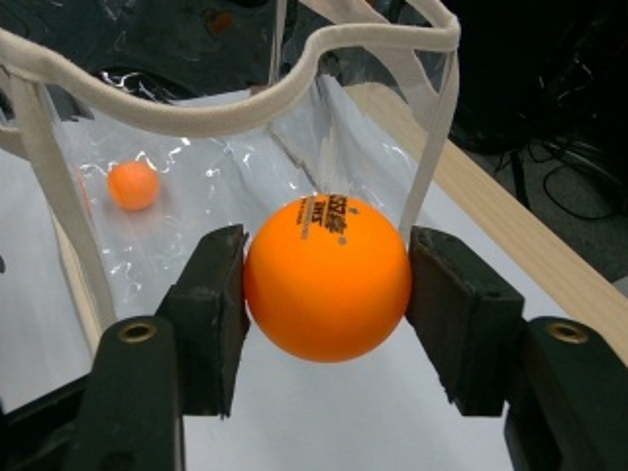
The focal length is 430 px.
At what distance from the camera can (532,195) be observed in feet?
4.902

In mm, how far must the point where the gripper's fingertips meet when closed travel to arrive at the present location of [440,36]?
138

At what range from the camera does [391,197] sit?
0.422 metres

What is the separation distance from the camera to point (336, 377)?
11.57 inches

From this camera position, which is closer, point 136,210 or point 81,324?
point 81,324

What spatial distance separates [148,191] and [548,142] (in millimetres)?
1767

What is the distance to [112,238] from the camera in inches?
13.09

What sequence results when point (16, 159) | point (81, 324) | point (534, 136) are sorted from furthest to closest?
point (534, 136) > point (16, 159) > point (81, 324)

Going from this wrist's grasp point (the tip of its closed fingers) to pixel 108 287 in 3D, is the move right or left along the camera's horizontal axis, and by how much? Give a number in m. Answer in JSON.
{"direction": "left", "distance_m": 0.099}

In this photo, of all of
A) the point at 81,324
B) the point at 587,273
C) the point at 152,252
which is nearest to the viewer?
the point at 81,324

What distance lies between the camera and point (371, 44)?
0.203m

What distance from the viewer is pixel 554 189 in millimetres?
1534

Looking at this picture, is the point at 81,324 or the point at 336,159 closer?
the point at 81,324

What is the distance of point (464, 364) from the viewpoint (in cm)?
7.4

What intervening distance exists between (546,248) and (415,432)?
264mm

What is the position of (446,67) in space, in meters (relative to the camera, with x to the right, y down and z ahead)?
(0.064, -0.081, 0.210)

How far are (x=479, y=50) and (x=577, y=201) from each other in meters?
0.620

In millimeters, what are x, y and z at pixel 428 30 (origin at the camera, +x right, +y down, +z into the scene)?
(52, -93, 195)

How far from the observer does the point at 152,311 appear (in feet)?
0.980

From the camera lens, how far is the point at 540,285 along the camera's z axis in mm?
407

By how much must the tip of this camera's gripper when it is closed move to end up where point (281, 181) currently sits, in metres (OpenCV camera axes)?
(-0.035, -0.058, 0.297)

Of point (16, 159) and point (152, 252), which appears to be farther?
point (16, 159)

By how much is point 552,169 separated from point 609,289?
1.352m

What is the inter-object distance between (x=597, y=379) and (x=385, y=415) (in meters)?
0.246

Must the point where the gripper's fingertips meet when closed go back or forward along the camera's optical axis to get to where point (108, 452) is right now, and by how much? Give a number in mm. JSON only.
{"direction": "back", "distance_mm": 69}

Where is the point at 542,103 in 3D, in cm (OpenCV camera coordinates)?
(84.2, -49.0, 161.5)

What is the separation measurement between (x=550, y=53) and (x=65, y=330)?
1.536m
